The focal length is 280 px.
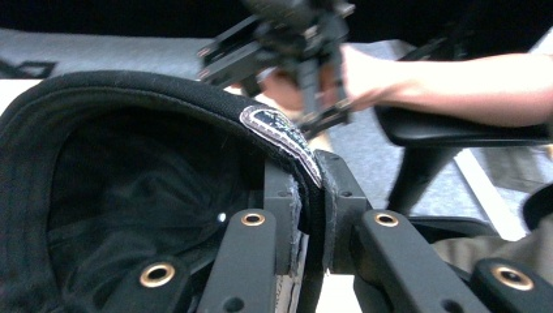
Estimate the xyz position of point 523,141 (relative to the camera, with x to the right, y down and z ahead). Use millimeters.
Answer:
(299, -19, 340)

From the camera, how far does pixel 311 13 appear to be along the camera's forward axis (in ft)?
0.62

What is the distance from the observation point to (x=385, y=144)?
1270 mm

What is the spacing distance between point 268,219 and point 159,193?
5.35 inches

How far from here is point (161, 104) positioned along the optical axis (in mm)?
89

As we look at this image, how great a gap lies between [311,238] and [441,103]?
0.30 m

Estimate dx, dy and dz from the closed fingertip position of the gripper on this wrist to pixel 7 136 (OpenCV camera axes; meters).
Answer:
(-0.123, -0.016, 0.005)

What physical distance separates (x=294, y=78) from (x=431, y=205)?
115.2cm

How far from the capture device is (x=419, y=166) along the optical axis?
0.44m

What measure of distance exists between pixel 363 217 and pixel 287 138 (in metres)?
0.03

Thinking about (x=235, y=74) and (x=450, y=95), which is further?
(x=450, y=95)

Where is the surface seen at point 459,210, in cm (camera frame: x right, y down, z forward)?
(75.6, 22.3, 116.2)

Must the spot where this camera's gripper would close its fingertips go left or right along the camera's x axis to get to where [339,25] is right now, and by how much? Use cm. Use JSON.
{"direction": "right", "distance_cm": 3.5}

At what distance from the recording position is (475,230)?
445 millimetres

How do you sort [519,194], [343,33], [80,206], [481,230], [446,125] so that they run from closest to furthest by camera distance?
[80,206] → [343,33] → [446,125] → [481,230] → [519,194]

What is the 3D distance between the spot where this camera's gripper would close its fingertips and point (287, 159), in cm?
2.7

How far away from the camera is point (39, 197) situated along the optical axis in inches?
5.99

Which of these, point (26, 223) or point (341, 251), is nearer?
point (341, 251)

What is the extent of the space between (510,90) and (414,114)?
0.319ft

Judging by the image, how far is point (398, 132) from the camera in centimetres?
33.3

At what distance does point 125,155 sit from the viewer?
0.17 m

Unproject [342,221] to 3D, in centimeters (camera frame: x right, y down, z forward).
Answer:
(1.9, 1.9, 8.2)

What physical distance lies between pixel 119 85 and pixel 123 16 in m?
0.78

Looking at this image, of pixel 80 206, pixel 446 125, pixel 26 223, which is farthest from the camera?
pixel 446 125

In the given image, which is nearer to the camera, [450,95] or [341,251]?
[341,251]

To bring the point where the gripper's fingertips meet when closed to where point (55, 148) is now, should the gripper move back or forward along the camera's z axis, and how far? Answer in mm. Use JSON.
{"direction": "forward", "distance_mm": 31}

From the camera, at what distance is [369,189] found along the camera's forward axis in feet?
3.66
